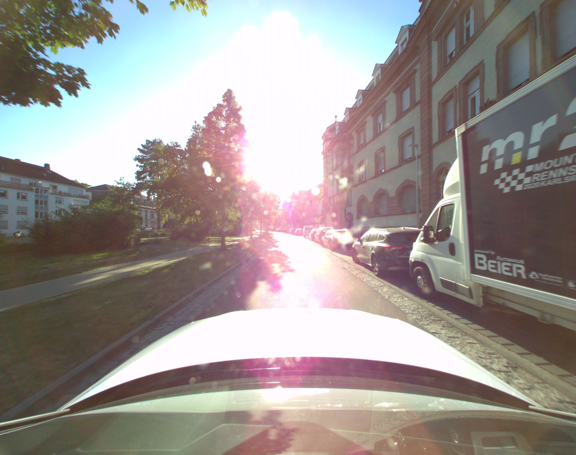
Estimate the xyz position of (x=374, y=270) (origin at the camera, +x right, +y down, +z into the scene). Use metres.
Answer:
(2.67, 1.40, 6.96)

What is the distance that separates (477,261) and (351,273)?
4404 mm

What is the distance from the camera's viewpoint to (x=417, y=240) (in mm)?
4849

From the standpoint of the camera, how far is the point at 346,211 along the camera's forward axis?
3060 cm

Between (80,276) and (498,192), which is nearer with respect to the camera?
(498,192)

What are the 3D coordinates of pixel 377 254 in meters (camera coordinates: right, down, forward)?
(2.63, 0.86, 6.65)

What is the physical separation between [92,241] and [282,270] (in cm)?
1121

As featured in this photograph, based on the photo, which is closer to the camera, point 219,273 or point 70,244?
point 219,273

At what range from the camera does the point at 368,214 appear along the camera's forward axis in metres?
24.3

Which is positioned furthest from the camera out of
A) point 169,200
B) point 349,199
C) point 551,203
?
point 349,199

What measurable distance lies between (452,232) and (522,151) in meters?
1.66

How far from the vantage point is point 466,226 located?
3199mm

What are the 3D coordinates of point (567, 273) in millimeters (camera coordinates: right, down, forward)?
(2628, 443, 2056)

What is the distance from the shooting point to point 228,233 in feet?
116

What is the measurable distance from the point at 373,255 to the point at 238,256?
6.67 m

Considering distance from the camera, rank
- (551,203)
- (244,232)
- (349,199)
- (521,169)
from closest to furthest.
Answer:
(551,203)
(521,169)
(349,199)
(244,232)

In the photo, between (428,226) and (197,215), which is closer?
(428,226)

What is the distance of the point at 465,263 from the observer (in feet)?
10.7

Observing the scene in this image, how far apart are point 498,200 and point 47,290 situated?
8648 millimetres

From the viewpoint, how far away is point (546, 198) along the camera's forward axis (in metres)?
2.18

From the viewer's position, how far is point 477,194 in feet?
9.76

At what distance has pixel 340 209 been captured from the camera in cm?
3153

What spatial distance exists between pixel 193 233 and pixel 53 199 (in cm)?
5173
